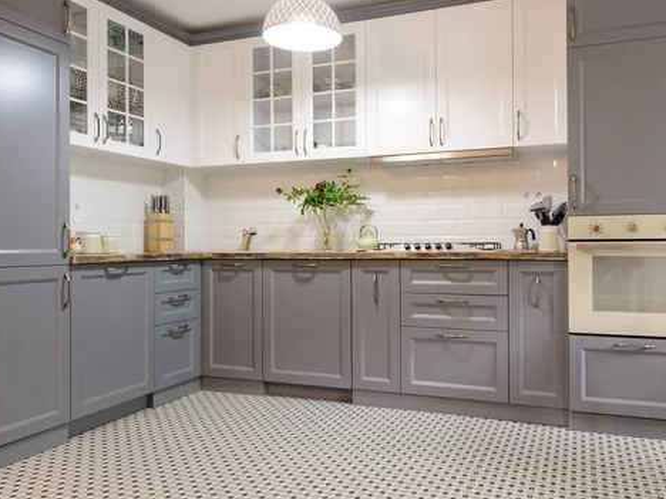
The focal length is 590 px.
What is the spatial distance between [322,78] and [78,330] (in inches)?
85.3

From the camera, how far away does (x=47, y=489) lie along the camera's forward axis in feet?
7.85

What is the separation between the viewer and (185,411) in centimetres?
344

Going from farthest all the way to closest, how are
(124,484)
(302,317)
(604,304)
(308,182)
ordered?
(308,182)
(302,317)
(604,304)
(124,484)

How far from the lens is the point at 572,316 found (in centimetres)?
294

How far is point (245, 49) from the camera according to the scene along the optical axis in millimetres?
4136

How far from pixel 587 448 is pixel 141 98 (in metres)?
3.26

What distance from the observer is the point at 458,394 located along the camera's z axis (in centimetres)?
324

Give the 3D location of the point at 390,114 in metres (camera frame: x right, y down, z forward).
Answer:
(0.37, -0.85, 3.71)

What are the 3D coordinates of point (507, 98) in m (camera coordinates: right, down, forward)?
(1.02, -0.89, 3.40)

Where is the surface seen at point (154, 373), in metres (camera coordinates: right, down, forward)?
(-1.03, 0.71, 3.50)

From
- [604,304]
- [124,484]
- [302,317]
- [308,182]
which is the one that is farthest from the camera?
[308,182]

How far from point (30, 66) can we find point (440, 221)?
2458 mm

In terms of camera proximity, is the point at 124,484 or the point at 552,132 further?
the point at 552,132

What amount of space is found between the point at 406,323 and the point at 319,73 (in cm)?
179

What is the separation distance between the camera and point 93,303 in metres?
3.07

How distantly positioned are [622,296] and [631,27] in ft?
4.33

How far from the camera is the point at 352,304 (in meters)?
3.49

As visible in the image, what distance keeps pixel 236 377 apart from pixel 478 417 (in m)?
1.53

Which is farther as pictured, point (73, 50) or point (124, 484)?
point (73, 50)

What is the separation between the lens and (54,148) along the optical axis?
2.84 metres

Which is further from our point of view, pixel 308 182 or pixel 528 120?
pixel 308 182

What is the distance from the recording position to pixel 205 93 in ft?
14.0
